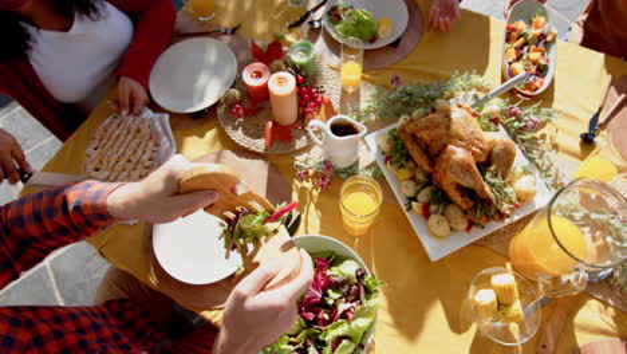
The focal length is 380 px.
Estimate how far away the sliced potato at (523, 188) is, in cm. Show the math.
Edges: (524, 175), (524, 203)
Physical span parallel to the image plane ≈ 8.7 cm
Span in the image = 203 - 175 = 28 px
Distance = focal length · physical span / span in the image = 380 · 8.7 / 28 = 118.1 cm
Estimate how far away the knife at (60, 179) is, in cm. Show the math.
Edges: (25, 179), (89, 179)
Physical span parallel to the image plane ≈ 21.5 cm
Span in the image = 89 - 25 = 64 px
Distance = focal length · physical span / span in the image = 380 · 21.5 / 64 = 127.7 cm
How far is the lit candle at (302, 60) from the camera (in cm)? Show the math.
Edges: (305, 39), (305, 75)
Physical span parallel to the image plane ≈ 13.6 cm
Span in the image = 75 - 39 = 36 px
Distance = focal length · physical span / span in the image = 380 · 13.6 / 36 = 143.6 cm
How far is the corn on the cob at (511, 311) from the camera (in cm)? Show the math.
Edges: (500, 317), (523, 309)
Physical span parallel to the image plane ≈ 6.4 cm
Span in the image = √((523 - 500)² + (317 - 309)²) = 24 px
Distance = focal length · physical span / span in the image = 380 · 6.4 / 24 = 101.3 cm
